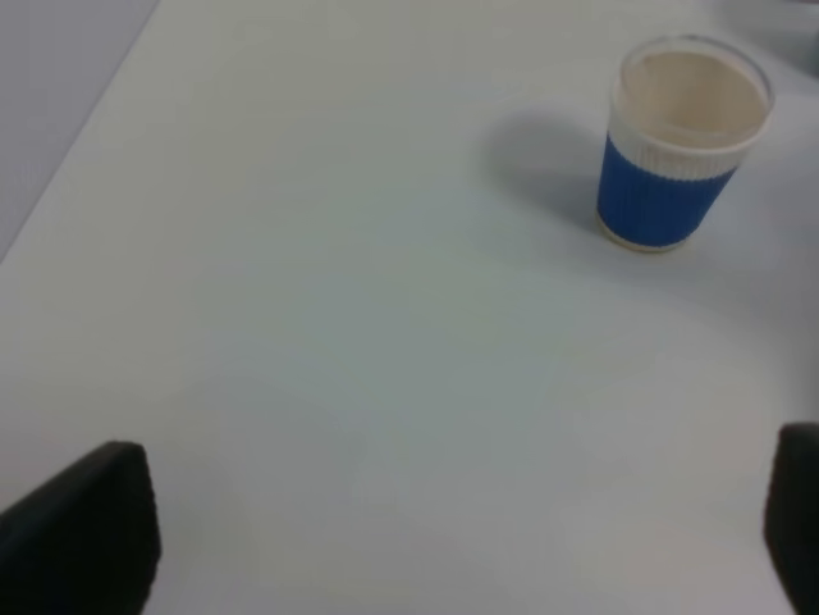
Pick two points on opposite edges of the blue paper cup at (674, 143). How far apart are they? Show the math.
Physical span ≈ 6.7 cm
Endpoints: (611, 100), (728, 180)
Span in the image = √((728 − 611)² + (180 − 100)²) = 142 px
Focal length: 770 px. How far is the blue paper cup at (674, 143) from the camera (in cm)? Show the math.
Depth = focal length × physical span ÷ span in the image = 770 × 6.7 ÷ 142 = 36.3 cm
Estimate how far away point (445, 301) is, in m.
0.411
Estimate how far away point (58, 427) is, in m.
0.359
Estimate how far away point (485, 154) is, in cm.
46.7
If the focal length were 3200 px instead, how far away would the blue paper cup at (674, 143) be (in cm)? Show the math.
Depth = focal length × physical span ÷ span in the image = 3200 × 6.7 ÷ 142 = 151.0 cm
